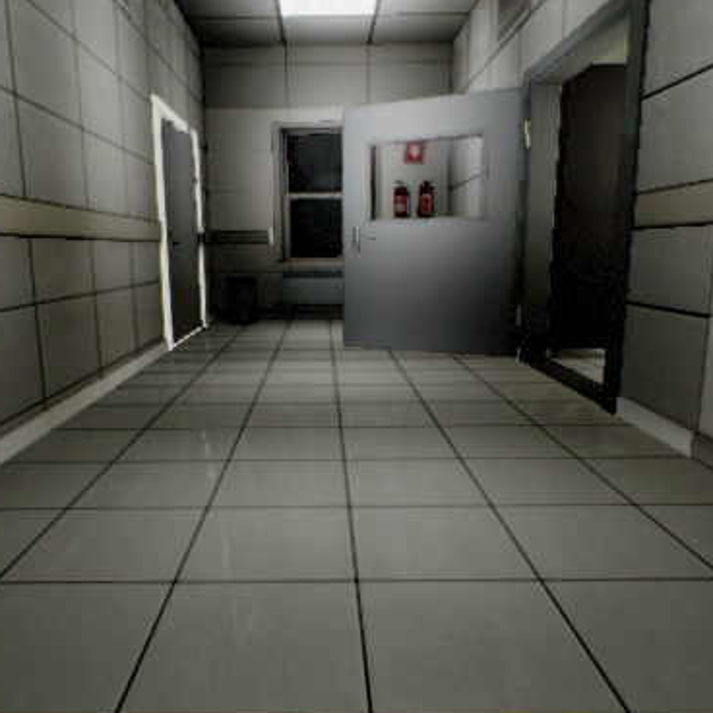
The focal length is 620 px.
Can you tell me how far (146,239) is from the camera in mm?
4744

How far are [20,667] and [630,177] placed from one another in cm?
327

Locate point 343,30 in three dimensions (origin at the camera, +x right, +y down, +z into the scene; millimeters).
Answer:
(-167, -3628, 6964)

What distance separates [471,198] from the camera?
6.66 meters

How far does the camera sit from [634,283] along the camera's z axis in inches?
129

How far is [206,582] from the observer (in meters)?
1.67

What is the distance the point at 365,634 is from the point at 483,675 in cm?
28

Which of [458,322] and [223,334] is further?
[223,334]

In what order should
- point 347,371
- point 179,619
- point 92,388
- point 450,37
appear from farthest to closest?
point 450,37 > point 347,371 > point 92,388 > point 179,619

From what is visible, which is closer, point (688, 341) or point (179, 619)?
point (179, 619)

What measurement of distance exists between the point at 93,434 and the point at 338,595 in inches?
74.2

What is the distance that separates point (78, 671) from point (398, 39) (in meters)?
7.55

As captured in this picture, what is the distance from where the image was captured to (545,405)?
143 inches

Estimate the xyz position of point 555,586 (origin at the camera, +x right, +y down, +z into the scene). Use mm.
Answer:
(525, 616, 1694)

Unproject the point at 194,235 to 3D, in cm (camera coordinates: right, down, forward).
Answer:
(-181, -134, 678)

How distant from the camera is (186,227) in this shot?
639cm

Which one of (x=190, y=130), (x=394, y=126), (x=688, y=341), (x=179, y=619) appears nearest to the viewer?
(x=179, y=619)

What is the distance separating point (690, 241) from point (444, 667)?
2.23 m

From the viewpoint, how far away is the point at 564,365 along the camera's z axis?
4.88m

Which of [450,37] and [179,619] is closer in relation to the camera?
[179,619]

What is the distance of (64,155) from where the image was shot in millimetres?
3349

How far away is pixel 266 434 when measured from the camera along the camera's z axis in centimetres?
302

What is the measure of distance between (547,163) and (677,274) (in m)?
2.22
